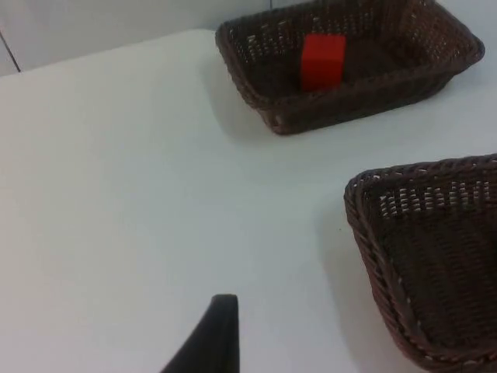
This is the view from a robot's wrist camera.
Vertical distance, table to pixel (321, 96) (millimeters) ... 69
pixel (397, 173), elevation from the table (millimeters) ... 59
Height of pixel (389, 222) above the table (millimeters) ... 17
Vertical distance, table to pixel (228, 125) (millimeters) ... 0
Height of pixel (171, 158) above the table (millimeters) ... 0
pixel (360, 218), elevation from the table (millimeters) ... 65
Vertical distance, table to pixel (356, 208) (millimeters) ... 64
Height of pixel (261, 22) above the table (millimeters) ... 65
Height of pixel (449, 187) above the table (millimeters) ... 40
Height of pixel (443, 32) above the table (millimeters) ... 54
